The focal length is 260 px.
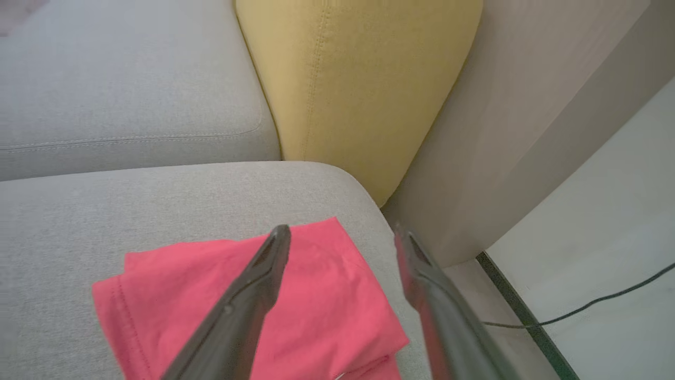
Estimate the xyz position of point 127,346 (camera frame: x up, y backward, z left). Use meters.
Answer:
(-0.090, -0.167, 0.140)

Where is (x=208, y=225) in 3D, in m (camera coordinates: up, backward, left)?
(-0.016, -0.292, 0.147)

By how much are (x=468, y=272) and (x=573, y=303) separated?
25.8cm

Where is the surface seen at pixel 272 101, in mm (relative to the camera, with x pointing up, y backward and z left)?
(240, -567, 143)

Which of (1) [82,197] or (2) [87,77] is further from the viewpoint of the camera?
(2) [87,77]

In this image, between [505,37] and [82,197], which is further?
[505,37]

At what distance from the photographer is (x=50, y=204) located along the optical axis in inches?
10.56

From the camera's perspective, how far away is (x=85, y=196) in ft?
0.937

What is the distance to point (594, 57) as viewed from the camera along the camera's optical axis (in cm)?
32.5

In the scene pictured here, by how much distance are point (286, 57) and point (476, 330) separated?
19.85 inches

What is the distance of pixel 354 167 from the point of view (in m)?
0.557

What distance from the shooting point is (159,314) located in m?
0.179

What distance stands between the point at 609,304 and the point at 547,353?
21.1cm

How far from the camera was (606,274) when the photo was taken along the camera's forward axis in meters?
0.533

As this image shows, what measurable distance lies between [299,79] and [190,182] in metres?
0.242

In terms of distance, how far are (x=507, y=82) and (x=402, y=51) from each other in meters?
0.191

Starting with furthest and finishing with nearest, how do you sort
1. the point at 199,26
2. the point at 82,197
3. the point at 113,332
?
the point at 199,26 → the point at 82,197 → the point at 113,332

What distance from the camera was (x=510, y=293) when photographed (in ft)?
2.436

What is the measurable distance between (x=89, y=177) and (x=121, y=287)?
23.9 cm

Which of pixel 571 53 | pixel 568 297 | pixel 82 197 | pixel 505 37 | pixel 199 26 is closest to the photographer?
pixel 82 197

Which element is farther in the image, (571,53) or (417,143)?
(417,143)

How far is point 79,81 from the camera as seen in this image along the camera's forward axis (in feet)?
1.426

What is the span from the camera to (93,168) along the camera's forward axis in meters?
0.403
